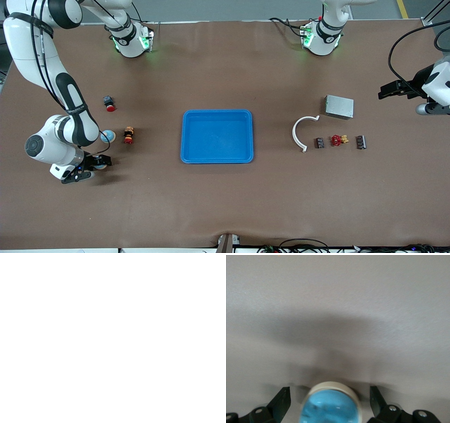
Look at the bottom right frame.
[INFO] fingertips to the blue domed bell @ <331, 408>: 43 mm
